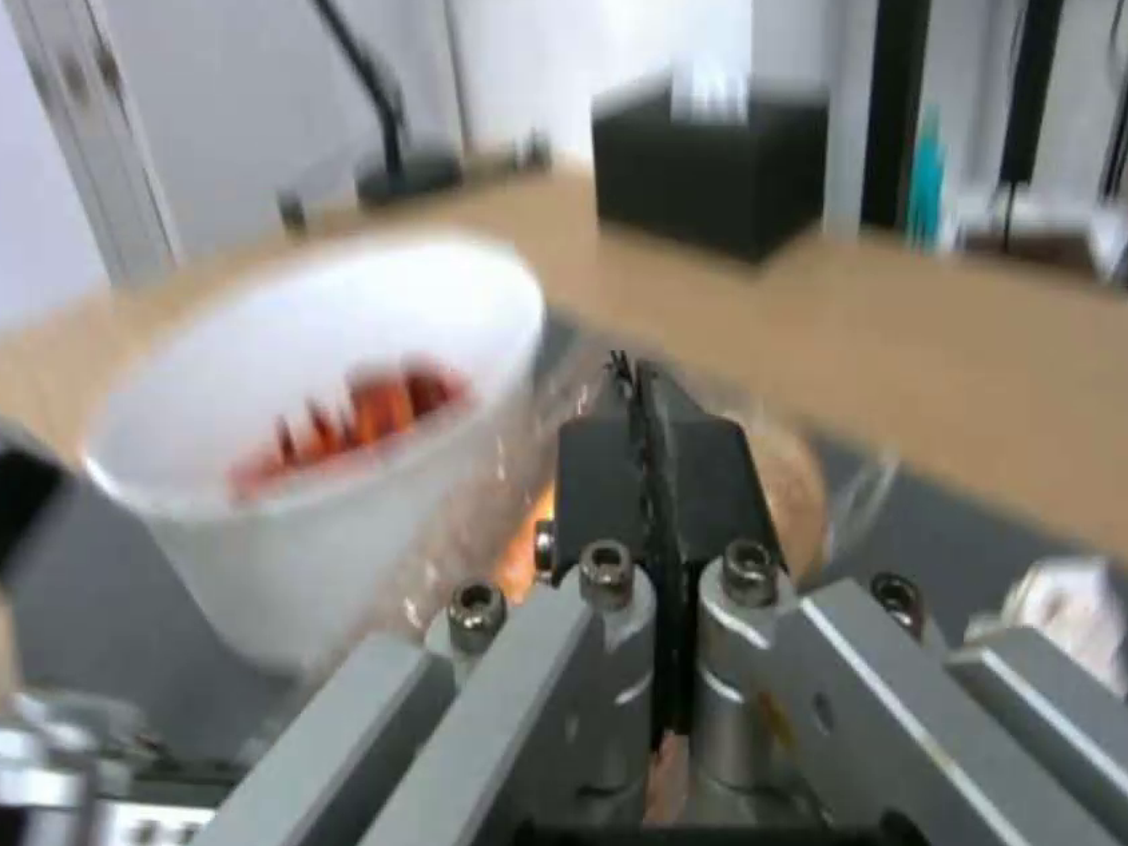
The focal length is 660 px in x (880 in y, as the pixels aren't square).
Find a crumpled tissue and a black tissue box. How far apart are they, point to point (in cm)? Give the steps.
Crumpled tissue: pixel (1067, 598), depth ≈ 24.4 cm
Black tissue box: pixel (713, 162), depth ≈ 58.2 cm
Offset in the image plane ≈ 22.2 cm
Depth offset = 58.2 - 24.4 = 33.8 cm
Straight-line distance = √(offset in the image plane² + depth offset²) = √(22.2² + 33.8²) = 40.4 cm
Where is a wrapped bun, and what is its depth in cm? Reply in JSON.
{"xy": [798, 484], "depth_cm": 29.7}
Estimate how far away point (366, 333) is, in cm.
46.0
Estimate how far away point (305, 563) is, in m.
0.274
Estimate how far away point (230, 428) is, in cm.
40.2
